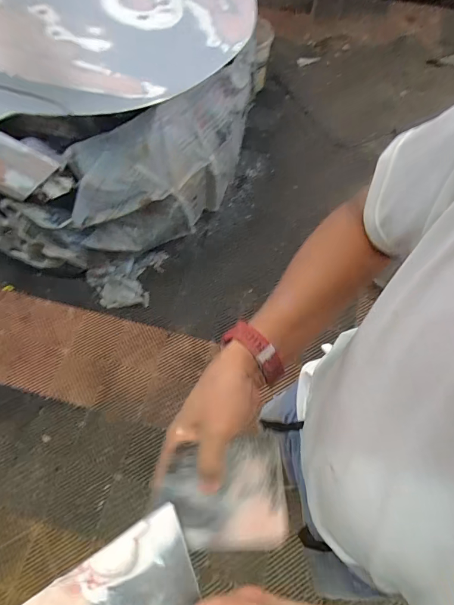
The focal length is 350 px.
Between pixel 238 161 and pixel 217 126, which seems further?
pixel 238 161

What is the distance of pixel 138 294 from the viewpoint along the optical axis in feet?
5.24

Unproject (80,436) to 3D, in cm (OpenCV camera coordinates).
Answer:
(-57.5, 52.4, 137.5)

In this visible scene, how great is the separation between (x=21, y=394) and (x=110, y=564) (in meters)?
1.40

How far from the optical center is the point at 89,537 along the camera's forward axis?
1.21m

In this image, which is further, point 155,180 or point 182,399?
point 182,399

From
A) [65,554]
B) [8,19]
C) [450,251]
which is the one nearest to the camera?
[450,251]

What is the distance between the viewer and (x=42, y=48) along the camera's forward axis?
99.7cm

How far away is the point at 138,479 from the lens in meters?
1.30

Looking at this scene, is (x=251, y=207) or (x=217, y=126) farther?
(x=251, y=207)

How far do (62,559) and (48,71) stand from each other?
1571 millimetres

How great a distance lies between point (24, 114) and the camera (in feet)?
3.37

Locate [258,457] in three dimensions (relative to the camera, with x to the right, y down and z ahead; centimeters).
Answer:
(3.1, 15.6, 35.4)

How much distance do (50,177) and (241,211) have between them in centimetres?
99.3

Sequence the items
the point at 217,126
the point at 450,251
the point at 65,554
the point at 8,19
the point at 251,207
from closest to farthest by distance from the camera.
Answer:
1. the point at 450,251
2. the point at 8,19
3. the point at 65,554
4. the point at 217,126
5. the point at 251,207

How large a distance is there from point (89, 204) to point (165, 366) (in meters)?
0.71

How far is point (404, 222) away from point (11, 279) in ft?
7.33

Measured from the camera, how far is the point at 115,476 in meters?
1.32

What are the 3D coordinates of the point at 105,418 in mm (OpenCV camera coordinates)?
(-489, 466, 1405)

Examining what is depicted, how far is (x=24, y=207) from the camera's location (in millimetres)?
1213

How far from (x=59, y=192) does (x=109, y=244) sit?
1.098 ft

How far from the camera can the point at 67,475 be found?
51.54 inches

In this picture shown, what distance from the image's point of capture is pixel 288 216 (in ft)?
6.14
